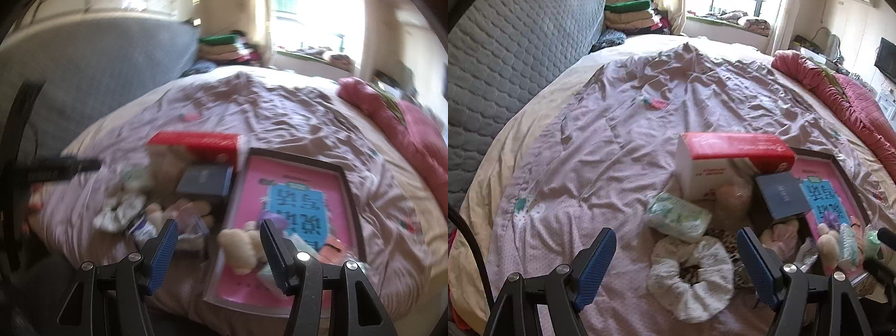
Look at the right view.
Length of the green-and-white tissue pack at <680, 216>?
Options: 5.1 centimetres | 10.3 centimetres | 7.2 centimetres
7.2 centimetres
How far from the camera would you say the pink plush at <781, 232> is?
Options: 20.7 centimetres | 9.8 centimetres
20.7 centimetres
